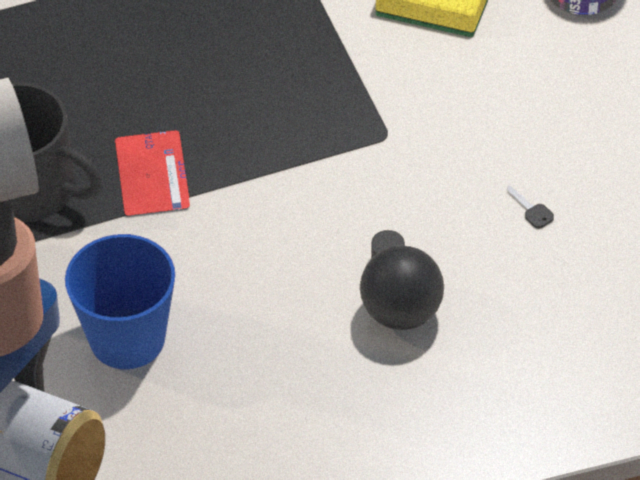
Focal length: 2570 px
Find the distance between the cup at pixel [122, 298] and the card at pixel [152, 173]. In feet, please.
0.5 ft
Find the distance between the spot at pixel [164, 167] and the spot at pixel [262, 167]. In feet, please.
0.3 ft
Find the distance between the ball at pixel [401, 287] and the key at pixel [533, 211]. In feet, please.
0.6 ft
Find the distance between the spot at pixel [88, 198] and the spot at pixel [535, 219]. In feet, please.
1.2 ft
